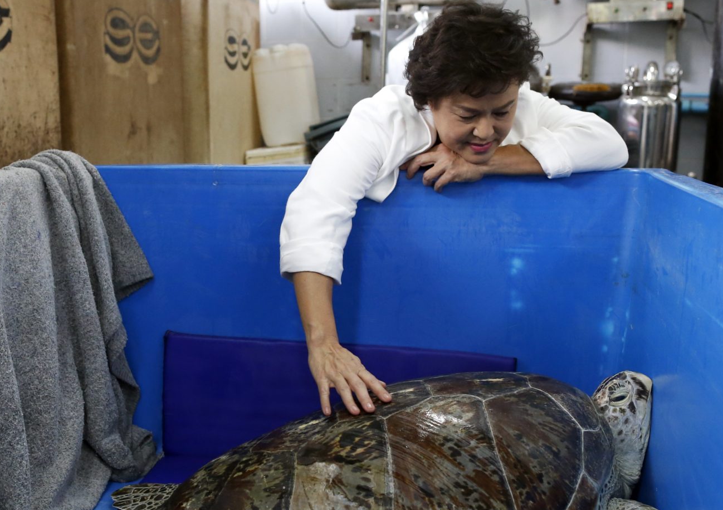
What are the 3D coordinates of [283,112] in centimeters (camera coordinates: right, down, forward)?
(-37, -69, 333)

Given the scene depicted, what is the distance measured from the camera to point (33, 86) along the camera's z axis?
6.25 ft

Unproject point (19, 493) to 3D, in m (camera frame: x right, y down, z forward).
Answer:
(-0.53, 0.37, 1.04)

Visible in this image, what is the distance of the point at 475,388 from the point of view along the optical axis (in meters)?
1.10

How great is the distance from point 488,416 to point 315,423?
0.89 ft

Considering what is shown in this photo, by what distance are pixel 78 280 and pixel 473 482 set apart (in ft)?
2.63

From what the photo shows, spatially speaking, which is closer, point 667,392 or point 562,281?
point 667,392

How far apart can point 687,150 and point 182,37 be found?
2.34m

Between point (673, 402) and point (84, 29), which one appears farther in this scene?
point (84, 29)

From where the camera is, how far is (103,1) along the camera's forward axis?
2.21 m

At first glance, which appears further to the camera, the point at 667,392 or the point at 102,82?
the point at 102,82

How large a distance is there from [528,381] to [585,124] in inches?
20.2

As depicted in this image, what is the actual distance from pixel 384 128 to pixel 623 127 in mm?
1768

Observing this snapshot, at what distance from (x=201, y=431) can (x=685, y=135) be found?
9.09 ft

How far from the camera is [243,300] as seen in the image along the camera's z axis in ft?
4.67

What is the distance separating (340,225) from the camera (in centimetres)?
122

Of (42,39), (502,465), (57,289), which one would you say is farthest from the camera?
(42,39)

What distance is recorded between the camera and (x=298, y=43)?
3.56m

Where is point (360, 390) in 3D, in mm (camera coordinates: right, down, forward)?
(-2, 213, 1070)

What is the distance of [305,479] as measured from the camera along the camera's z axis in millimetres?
969

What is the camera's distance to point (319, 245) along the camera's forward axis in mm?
1178

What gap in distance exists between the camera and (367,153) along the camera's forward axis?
1.25 m

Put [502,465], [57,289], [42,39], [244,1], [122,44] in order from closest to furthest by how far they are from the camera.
[502,465] < [57,289] < [42,39] < [122,44] < [244,1]
